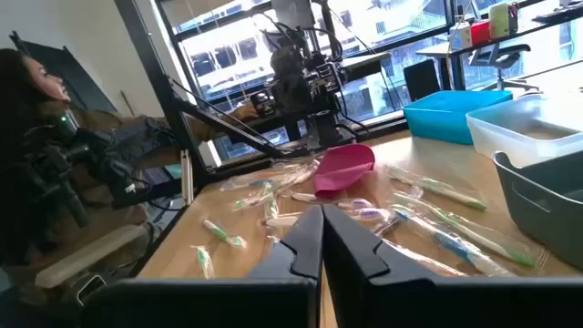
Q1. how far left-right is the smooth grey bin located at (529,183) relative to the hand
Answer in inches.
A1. Looks like 7.9 inches right.

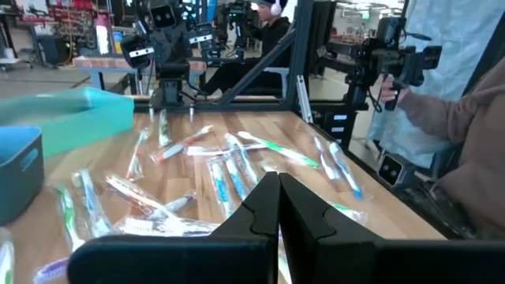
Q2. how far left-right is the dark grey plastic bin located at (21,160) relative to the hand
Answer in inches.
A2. Looks like 11.7 inches left.

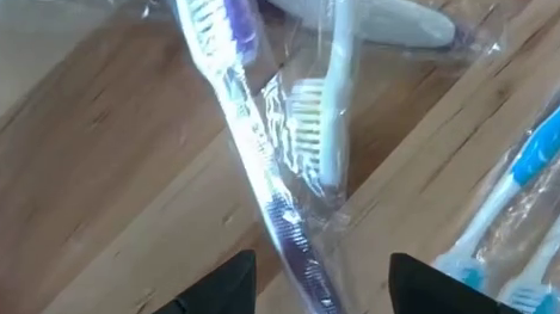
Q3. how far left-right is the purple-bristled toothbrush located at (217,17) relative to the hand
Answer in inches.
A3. Looks like 1.0 inches left.

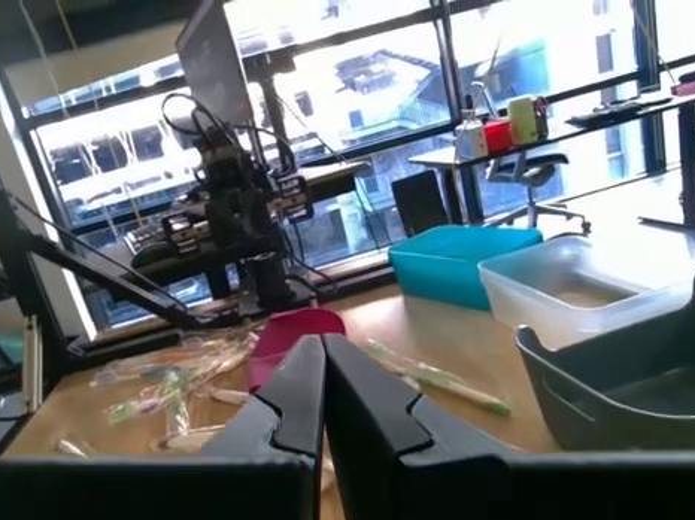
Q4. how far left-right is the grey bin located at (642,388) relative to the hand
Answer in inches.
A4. Looks like 10.6 inches right.

